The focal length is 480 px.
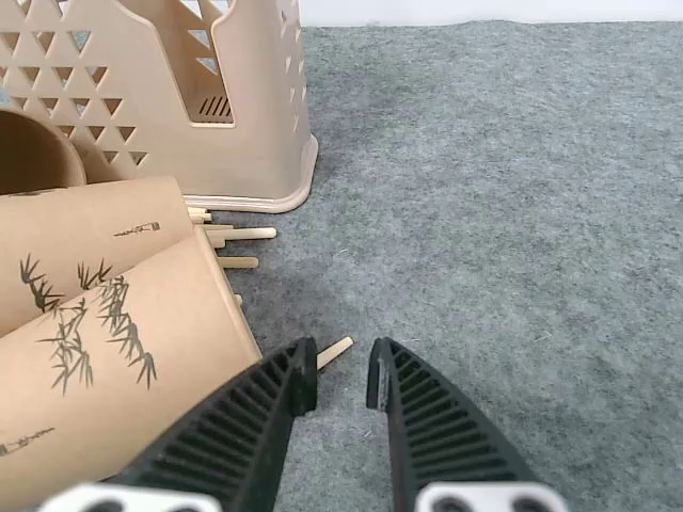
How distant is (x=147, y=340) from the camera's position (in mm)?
143

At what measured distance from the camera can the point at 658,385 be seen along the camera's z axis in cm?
19.6

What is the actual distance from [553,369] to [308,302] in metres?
0.112

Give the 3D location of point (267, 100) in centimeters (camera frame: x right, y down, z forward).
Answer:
(-3.9, -7.2, 22.1)

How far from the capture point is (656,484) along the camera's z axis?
0.173 m

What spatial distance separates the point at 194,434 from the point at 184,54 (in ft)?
0.930

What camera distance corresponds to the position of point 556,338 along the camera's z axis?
213 mm

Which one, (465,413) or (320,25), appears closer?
(465,413)

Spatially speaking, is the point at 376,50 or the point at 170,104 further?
the point at 376,50

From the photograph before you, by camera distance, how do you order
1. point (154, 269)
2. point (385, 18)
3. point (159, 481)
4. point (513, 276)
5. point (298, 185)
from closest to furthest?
1. point (159, 481)
2. point (154, 269)
3. point (513, 276)
4. point (298, 185)
5. point (385, 18)

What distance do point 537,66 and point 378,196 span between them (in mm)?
181

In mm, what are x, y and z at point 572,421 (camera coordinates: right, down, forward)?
(86, 65, 189)

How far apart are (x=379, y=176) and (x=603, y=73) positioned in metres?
0.194

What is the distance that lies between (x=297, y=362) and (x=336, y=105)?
25.6 centimetres

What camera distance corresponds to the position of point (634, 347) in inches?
8.19

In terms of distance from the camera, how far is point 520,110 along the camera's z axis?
32.2 cm

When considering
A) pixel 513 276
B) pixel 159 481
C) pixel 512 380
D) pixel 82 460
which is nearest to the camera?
pixel 159 481

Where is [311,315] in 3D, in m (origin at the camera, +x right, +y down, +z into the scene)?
(-0.020, 0.028, 0.226)

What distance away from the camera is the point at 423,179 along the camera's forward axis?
0.929 ft

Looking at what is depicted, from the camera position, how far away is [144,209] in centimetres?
18.2

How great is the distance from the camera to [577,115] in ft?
1.037

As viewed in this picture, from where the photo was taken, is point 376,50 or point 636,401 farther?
point 376,50

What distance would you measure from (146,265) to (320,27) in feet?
1.073
